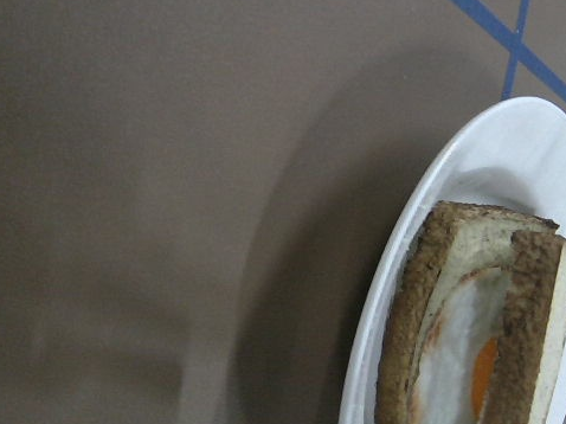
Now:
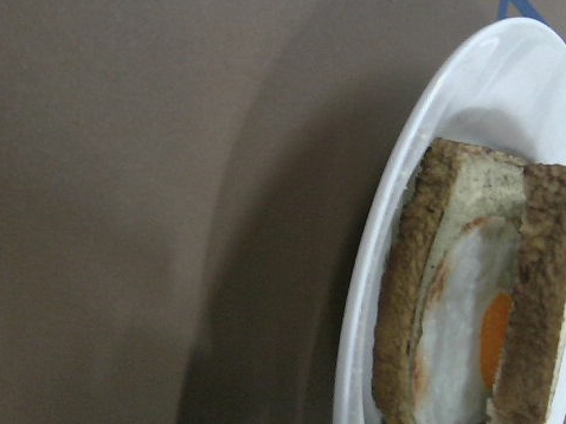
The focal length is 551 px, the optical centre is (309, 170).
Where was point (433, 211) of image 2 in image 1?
[432, 268]
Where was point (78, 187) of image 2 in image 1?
[137, 262]
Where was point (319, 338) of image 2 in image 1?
[327, 373]
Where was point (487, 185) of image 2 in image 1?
[485, 239]
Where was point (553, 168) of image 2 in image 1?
[536, 238]
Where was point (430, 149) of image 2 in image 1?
[432, 213]
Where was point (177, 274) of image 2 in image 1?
[210, 326]
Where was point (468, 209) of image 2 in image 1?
[466, 262]
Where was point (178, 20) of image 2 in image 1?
[219, 122]
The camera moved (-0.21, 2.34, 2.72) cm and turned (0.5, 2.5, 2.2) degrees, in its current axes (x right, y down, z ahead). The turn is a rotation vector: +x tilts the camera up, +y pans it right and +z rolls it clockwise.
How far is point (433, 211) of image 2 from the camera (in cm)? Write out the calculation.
Same point in image 1: (432, 268)
Lens distortion: small
Without the rotation = (432, 268) rotated by (-0.5, -2.5, -2.2) degrees = (411, 268)
Disparity in y = 268 - 211 = 57 px
Pixels from centre = 268 - 170 = 98 px
Depth = (focal length * move down - pixels from centre * move ahead) / disparity = (551 * 2.34 - 98 * 2.72) / 57 = (1289.34 - 266.56) / 57 = 1022.78 / 57 = 17.9 cm
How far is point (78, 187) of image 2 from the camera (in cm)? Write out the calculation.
Same point in image 1: (137, 262)
Lens distortion: small
Without the rotation = (137, 262) rotated by (-0.5, -2.5, -2.2) degrees = (114, 275)
Disparity in y = 275 - 187 = 88 px
Pixels from centre = 275 - 170 = 105 px
Depth = (focal length * move down - pixels from centre * move ahead) / disparity = (551 * 2.34 - 105 * 2.72) / 88 = (1289.34 - 285.6) / 88 = 1003.74 / 88 = 11.4 cm
